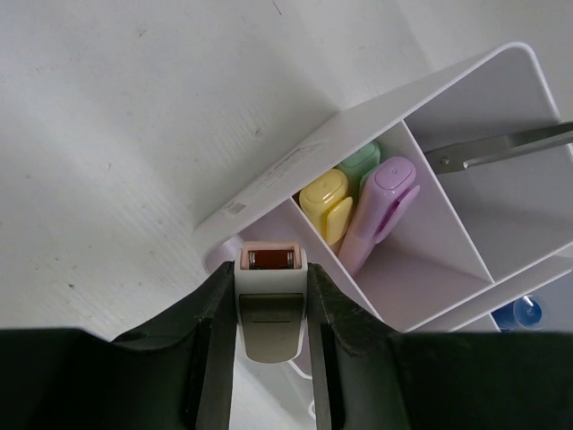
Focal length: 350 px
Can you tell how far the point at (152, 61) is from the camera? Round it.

It's roughly 20 centimeters from the lens.

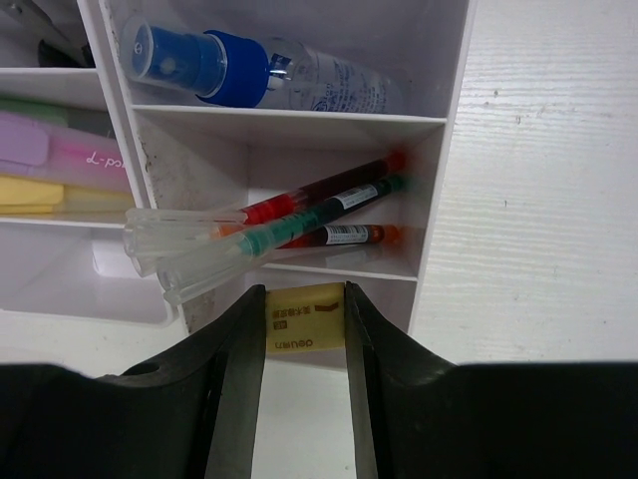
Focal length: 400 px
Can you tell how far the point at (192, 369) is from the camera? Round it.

It's roughly 7 centimeters from the lens.

